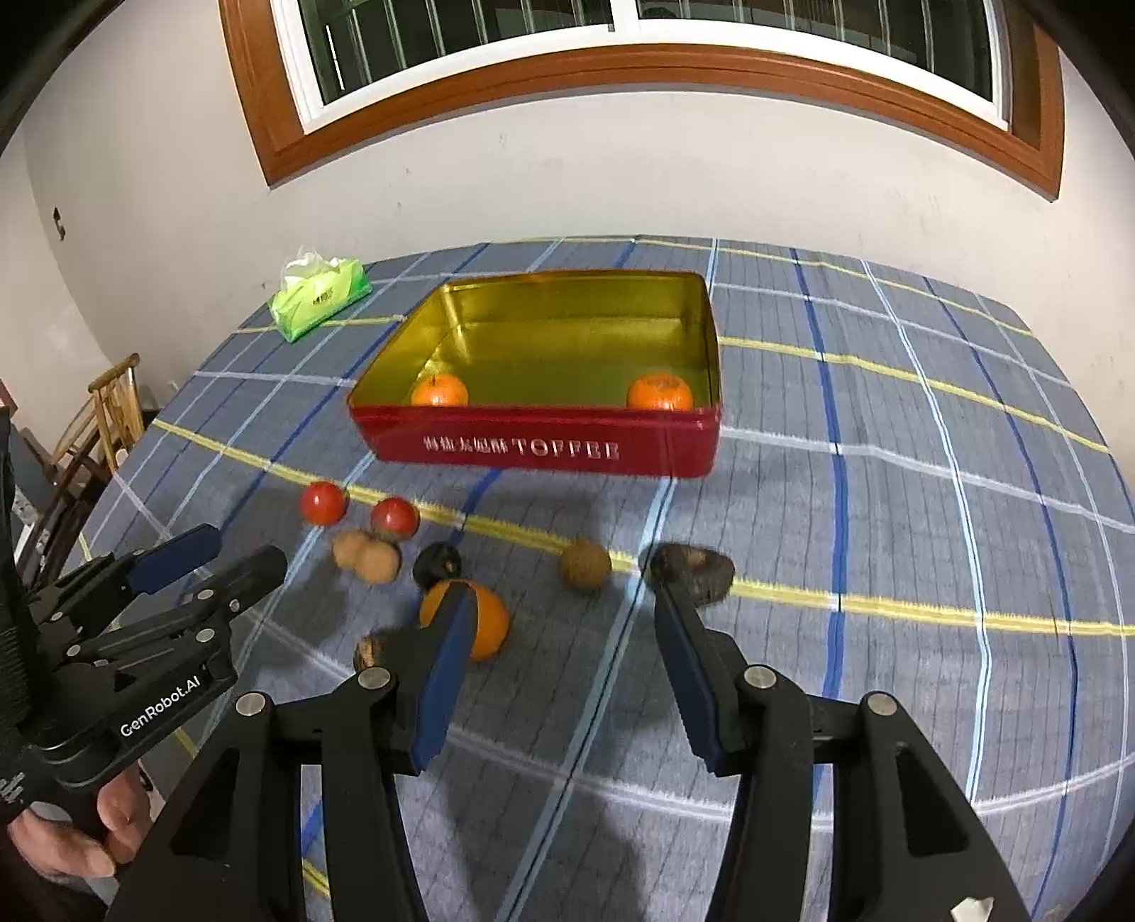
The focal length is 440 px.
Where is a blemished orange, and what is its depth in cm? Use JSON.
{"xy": [656, 391], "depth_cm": 24.9}
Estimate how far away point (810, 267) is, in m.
0.416
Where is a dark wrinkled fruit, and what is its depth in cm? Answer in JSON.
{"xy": [439, 562], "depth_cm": 20.9}
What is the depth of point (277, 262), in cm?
79.3
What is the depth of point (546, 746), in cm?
16.4
